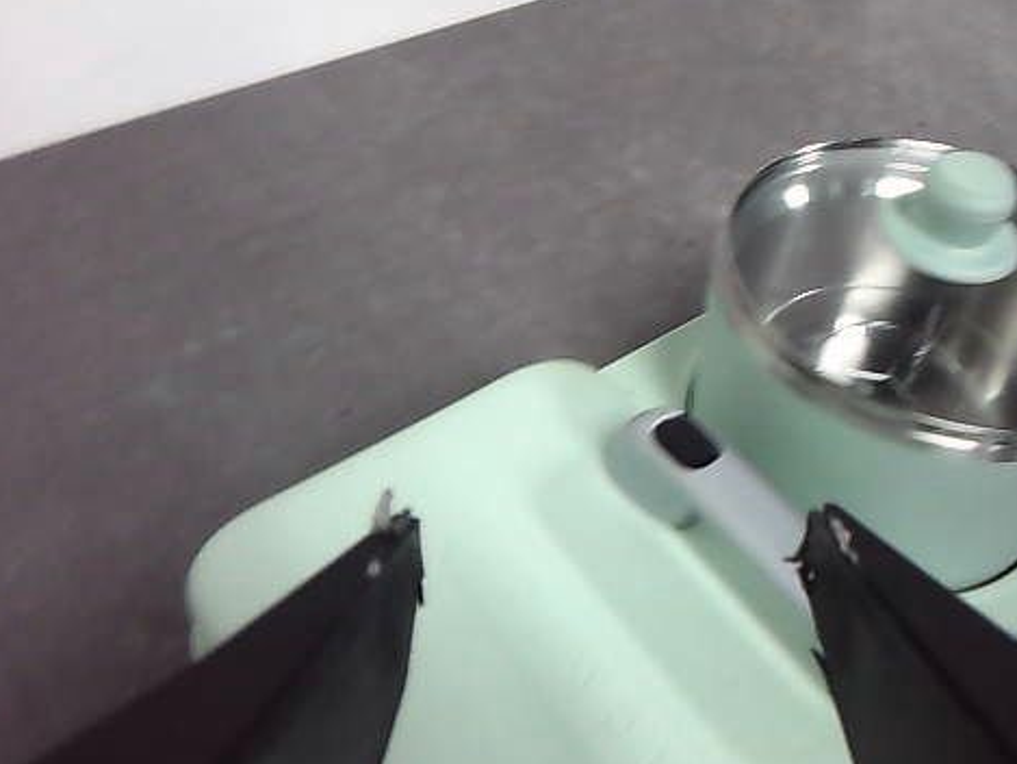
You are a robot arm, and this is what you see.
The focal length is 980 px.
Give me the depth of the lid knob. 0.336 metres
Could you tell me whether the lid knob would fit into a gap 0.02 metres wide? no
